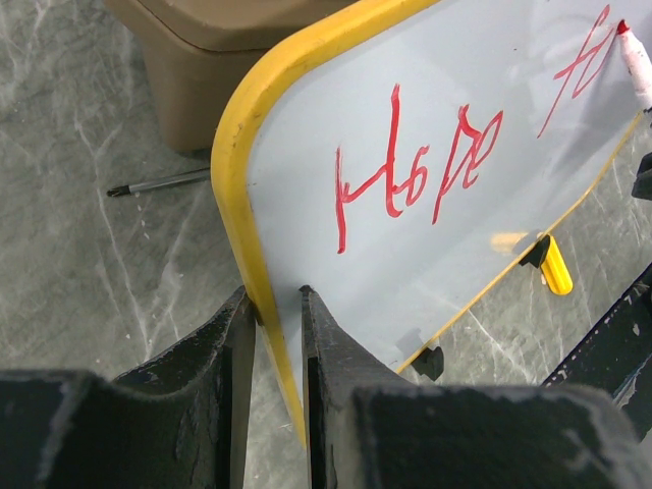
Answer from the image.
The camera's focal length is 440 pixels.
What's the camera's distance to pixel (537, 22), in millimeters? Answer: ~141 millimeters
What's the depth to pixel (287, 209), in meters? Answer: ~0.111 meters
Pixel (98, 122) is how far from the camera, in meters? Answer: ~0.290 meters
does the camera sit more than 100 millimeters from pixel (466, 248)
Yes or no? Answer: yes
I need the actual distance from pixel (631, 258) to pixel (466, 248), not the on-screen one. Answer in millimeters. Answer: ~347 millimeters
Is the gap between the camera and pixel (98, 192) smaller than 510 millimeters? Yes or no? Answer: yes
